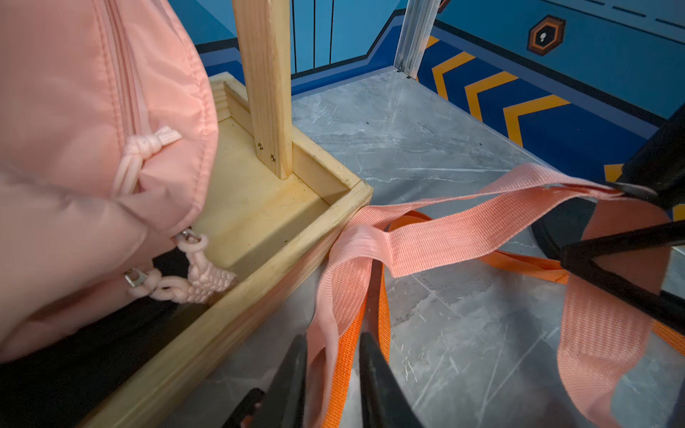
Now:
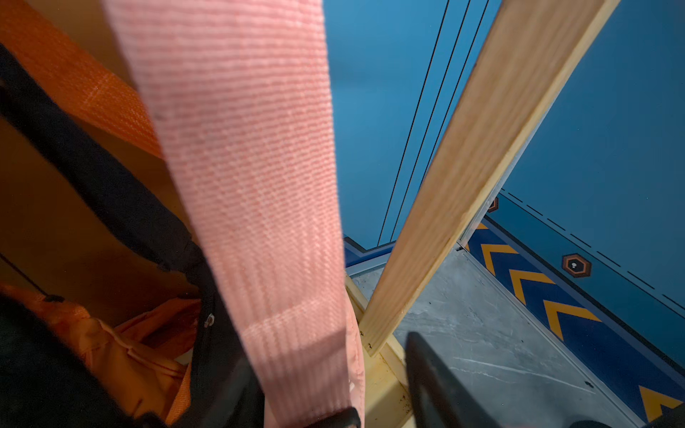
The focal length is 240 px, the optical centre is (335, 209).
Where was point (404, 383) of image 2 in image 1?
[325, 194]
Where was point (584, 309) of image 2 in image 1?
[551, 96]
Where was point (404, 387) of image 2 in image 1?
[327, 202]
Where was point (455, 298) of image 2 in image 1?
[399, 115]
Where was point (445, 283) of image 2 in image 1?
[387, 103]
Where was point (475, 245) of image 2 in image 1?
[425, 73]
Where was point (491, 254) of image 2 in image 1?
[444, 75]
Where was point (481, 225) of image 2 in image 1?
[431, 39]
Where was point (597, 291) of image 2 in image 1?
[569, 61]
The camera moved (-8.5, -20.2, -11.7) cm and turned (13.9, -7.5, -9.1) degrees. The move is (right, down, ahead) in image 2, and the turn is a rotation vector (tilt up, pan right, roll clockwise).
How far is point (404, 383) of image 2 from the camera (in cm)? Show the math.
In image 1: (325, 194)
Lens distortion: small, but non-square pixels can throw off triangulation
Estimated depth ≈ 36.6 cm
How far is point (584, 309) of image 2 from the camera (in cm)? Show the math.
In image 1: (551, 96)
Lens distortion: small, but non-square pixels can throw off triangulation
Estimated depth ≈ 46.8 cm
